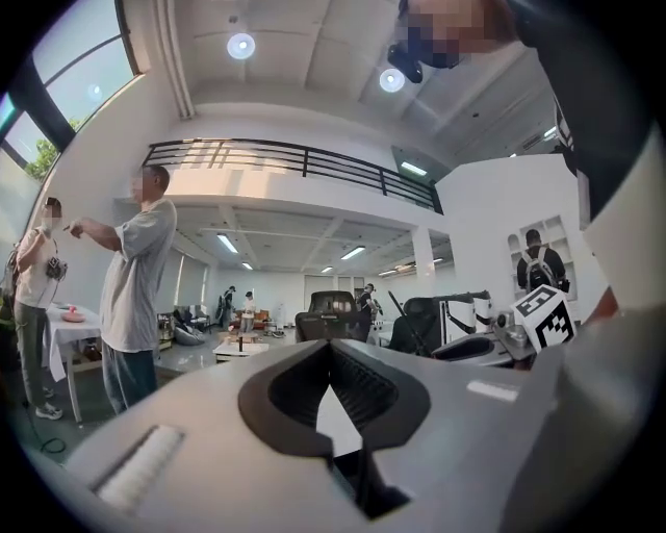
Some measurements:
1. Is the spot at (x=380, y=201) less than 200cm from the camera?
No.
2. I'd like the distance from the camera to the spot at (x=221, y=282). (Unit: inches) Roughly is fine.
193in.
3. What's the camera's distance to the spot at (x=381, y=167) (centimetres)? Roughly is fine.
303cm.
